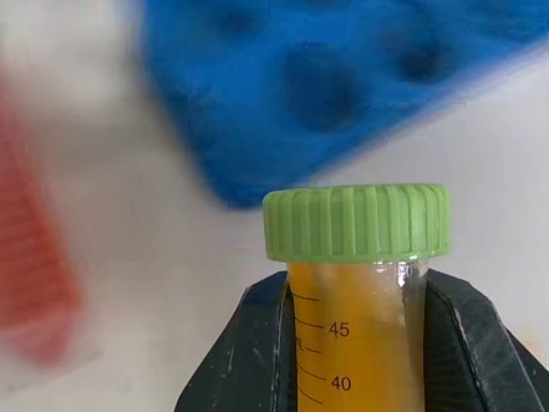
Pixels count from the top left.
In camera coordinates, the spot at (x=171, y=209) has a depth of 17.6 cm.
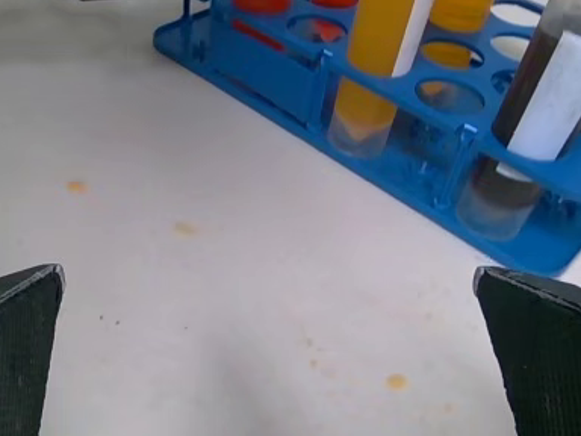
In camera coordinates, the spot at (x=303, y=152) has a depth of 28.6 cm.
